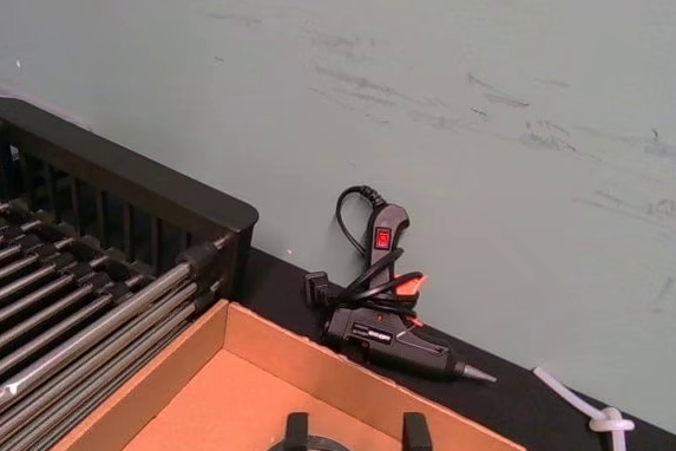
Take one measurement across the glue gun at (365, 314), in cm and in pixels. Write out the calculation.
Physical size ~ 7.6 cm
Endpoints: (322, 337), (420, 285)
Size in the image = sqrt((420 - 322)**2 + (337 - 285)**2) = 111 px
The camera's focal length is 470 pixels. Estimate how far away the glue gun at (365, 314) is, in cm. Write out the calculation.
Depth = focal length * physical size / size in the image = 470 * 7.6 / 111 = 32.2 cm
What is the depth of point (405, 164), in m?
0.316
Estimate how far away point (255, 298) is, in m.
0.356
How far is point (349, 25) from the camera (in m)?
0.287
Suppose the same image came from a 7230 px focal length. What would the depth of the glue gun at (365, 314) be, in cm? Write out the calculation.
Depth = focal length * physical size / size in the image = 7230 * 7.6 / 111 = 495.0 cm
